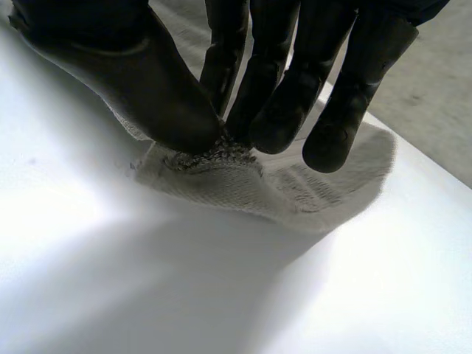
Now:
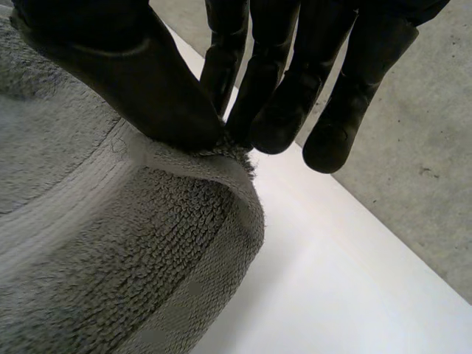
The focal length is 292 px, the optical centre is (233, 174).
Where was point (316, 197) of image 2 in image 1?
[426, 173]
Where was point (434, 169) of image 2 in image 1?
out of view
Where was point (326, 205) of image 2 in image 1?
[436, 180]
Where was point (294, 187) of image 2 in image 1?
[409, 165]
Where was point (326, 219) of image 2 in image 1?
[440, 189]
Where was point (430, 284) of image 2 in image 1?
out of view
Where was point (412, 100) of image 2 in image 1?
out of view
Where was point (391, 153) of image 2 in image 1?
out of view
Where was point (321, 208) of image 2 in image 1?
[433, 181]
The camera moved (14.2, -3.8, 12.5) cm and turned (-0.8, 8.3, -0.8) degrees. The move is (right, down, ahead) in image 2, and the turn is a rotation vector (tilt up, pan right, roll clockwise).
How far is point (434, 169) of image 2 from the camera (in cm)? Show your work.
Same point in image 1: out of view, so can't triangulate
Depth ~ 43.6 cm
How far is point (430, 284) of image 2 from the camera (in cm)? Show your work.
Same point in image 1: out of view, so can't triangulate
Depth ~ 41.5 cm
